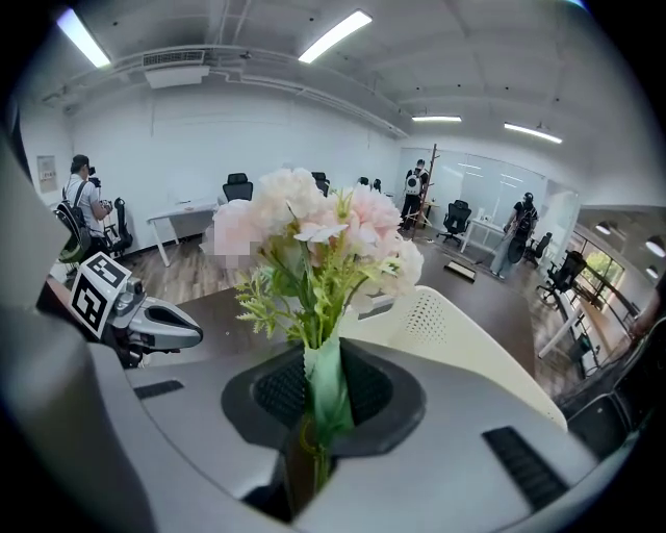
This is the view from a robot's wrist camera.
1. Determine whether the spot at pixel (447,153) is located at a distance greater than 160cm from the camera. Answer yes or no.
yes
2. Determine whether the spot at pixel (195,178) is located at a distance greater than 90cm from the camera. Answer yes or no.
yes
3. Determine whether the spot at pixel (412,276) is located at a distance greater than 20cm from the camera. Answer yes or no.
no
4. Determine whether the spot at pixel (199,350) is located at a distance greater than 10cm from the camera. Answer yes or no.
yes
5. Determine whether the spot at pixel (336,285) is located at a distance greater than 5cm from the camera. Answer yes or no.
yes
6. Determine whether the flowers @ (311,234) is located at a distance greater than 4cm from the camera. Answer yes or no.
yes
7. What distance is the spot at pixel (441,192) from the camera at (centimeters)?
361.0
